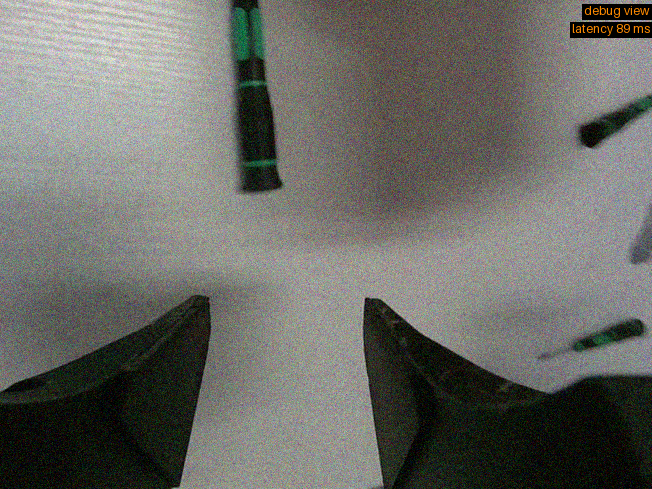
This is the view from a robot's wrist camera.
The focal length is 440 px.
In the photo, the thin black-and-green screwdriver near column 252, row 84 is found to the left of the gripper.
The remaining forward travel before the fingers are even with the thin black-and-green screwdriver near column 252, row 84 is one hundred two millimetres.
